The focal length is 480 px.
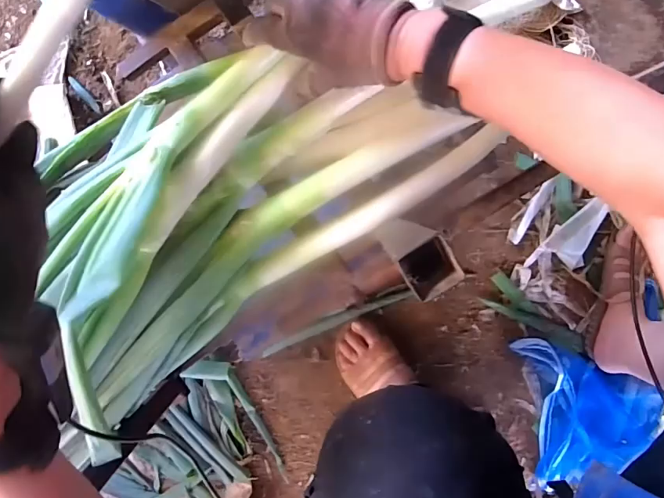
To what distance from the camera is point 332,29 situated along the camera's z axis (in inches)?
12.69

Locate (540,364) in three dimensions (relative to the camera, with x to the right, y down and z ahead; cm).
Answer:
(33.4, 17.6, 70.3)

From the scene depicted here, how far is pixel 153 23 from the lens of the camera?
0.50 m

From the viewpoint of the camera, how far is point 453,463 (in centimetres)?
26.7

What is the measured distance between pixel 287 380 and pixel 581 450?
0.54 meters

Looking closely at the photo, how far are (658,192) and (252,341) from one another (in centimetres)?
53.6

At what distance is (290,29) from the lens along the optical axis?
0.33 metres

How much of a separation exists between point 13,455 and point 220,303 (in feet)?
0.97

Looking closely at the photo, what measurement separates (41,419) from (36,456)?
0.76 inches

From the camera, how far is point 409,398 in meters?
0.31

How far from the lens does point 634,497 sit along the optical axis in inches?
11.22

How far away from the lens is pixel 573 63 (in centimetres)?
23.4

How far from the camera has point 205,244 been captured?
42.6 cm

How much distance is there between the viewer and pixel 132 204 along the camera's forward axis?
361 millimetres

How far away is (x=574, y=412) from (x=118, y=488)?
851mm

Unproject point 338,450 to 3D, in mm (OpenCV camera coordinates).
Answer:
(5, 135, 304)

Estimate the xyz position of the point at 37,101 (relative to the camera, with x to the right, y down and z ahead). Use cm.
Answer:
(-45.9, -24.7, 63.5)
